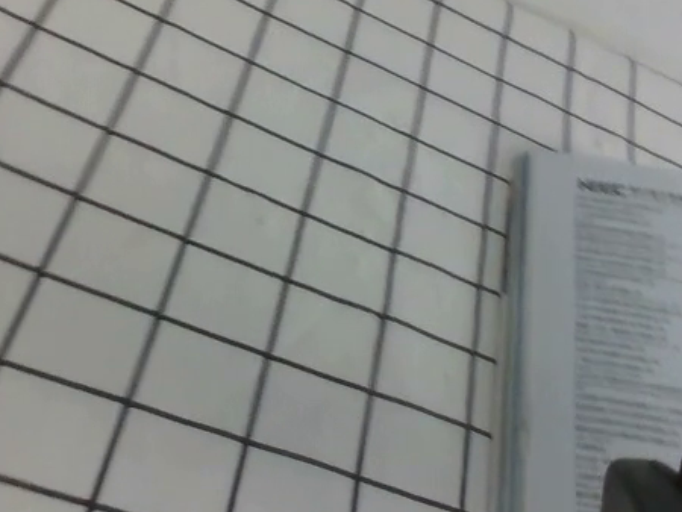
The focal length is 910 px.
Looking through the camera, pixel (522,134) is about 532 millimetres away.
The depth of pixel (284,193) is 430 millimetres.
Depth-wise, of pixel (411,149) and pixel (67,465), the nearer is pixel (67,465).
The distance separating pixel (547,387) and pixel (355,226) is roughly 120 millimetres.
